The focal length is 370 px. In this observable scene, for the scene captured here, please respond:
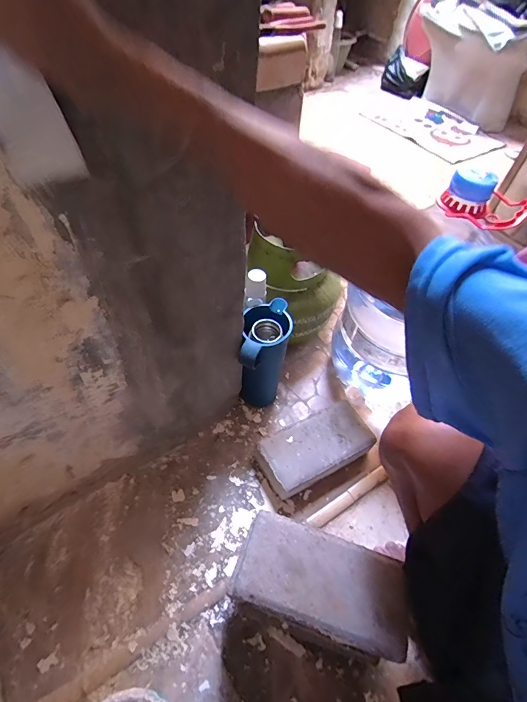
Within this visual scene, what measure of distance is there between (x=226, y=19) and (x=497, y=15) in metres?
1.979

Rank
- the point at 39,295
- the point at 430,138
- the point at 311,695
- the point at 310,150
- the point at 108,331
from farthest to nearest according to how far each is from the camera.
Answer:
the point at 430,138, the point at 311,695, the point at 108,331, the point at 39,295, the point at 310,150

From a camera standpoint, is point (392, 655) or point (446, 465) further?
point (392, 655)

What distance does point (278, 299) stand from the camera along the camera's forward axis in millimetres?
660

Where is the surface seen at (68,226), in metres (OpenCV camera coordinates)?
(-0.166, -0.106, 0.313)

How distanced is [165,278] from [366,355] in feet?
1.442

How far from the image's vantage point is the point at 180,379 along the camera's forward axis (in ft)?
1.872

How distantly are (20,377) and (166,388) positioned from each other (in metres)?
0.209

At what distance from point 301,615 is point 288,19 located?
40.90 inches

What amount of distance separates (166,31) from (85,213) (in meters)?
0.148

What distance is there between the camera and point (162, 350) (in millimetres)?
493

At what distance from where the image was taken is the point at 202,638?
1.827 ft

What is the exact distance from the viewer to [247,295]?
2.192 ft

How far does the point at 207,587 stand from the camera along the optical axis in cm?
59.1

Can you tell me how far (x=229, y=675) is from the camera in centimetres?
53.8

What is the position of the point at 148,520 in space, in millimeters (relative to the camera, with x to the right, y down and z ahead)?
(-199, 295, 639)

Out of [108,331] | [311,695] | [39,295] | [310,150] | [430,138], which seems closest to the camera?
[310,150]

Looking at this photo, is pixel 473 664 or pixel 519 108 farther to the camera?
pixel 519 108

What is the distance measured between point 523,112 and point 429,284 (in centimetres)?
227.3

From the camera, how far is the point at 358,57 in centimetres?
225.5

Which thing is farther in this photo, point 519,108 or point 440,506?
point 519,108

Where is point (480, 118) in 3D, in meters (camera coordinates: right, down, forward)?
(1.100, -1.177, 1.865)

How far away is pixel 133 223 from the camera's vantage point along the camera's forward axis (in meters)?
0.343
